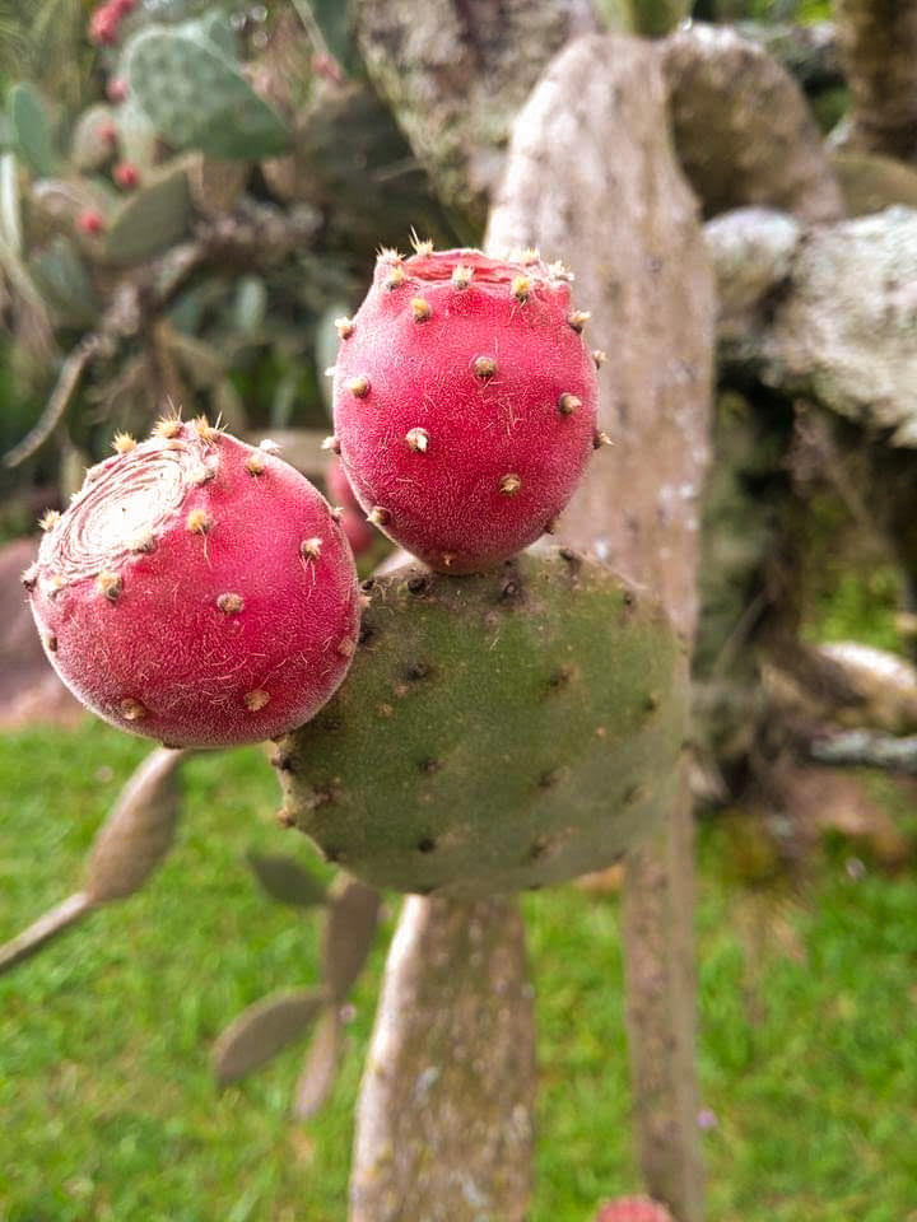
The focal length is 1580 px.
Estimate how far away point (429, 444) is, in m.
0.261
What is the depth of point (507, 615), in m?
0.306
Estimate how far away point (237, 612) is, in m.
0.241
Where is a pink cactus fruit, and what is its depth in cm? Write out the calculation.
Pixel: (196, 589)
Edge pixels: (71, 505), (339, 684)
Size in pixels = √((339 − 71)² + (684 − 505)²) = 322 px
Physical size ≈ 5.0 cm
Distance = focal length × physical size ÷ size in pixels = 1580 × 5.0 ÷ 322 = 24.5 cm
